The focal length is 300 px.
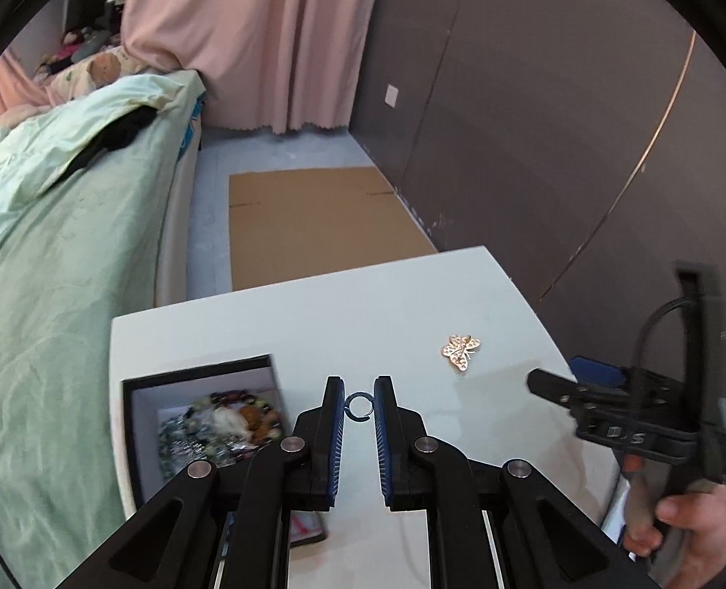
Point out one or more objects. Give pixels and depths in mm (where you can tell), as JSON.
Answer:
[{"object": "small silver ring", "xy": [357, 407]}, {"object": "open black jewelry box", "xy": [201, 408], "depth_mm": 175}, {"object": "gold butterfly brooch", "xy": [462, 351], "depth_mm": 267}, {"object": "green quilt", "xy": [53, 240]}, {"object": "white table", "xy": [394, 305], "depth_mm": 290}]

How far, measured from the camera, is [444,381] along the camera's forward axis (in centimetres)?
24.9

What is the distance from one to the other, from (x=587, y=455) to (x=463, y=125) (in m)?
0.889

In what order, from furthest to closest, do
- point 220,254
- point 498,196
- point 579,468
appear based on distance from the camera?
1. point 220,254
2. point 498,196
3. point 579,468

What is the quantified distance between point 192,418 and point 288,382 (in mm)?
81

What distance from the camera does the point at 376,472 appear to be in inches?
7.56

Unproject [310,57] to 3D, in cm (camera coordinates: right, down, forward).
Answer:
(-23.6, -111.3, 108.7)

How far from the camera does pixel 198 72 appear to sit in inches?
36.30

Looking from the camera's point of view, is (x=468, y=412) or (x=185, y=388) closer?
(x=185, y=388)

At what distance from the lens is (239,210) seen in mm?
997

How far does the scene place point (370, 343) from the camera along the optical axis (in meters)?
0.259

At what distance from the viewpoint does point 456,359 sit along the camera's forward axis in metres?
0.261

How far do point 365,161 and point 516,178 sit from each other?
0.876m

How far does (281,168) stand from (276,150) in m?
0.186

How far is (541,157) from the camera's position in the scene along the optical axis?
0.573 m

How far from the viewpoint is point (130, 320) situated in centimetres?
22.0

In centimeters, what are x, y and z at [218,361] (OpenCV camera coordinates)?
(-11.6, 5.3, 22.1)

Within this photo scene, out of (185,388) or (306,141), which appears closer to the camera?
(185,388)
